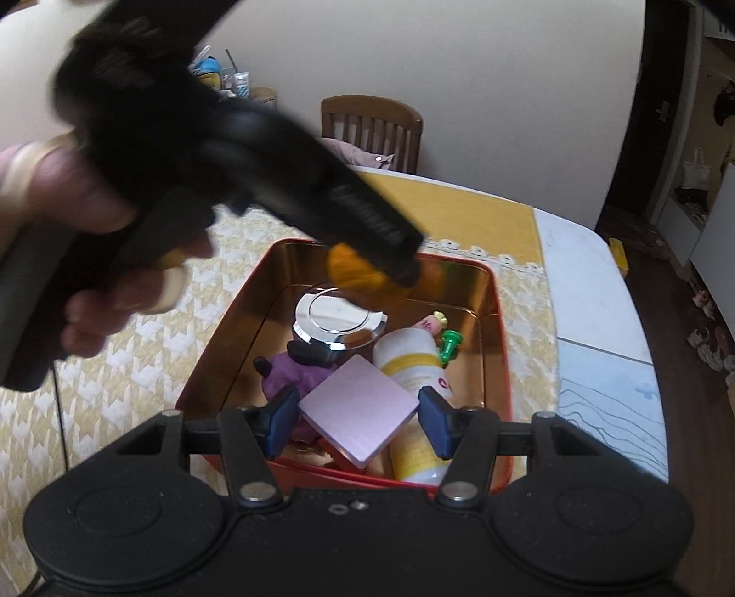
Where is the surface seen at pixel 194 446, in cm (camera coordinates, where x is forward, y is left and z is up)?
(8.3, 4.6, -3.7)

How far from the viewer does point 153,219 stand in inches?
4.06

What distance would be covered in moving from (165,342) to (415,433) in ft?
0.78

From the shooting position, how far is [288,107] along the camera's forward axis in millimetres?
1147

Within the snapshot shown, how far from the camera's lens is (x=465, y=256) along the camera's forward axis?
372 millimetres

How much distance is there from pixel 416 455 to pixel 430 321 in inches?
5.02

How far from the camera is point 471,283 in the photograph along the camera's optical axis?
0.897ft

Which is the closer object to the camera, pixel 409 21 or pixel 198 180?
pixel 198 180

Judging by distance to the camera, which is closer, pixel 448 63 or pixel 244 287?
pixel 244 287

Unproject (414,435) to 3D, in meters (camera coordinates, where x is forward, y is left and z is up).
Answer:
(0.173, -0.029, -0.065)

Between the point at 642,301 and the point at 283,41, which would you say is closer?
the point at 283,41

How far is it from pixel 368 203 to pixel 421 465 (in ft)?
0.42

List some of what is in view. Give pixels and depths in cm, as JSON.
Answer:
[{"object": "pink notepad", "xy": [359, 406], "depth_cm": 13.9}, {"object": "tin", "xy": [503, 367], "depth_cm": 19.8}, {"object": "chrome lid", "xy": [340, 318], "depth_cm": 25.8}, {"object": "purple toy", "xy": [289, 374], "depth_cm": 19.5}, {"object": "white bottle", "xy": [413, 367], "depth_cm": 20.3}]

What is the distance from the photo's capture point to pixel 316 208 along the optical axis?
0.09 m

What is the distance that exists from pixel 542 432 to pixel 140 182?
14.0 cm

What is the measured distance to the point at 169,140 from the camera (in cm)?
7.5

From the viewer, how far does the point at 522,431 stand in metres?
0.08

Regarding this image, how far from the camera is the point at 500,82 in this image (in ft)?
2.81
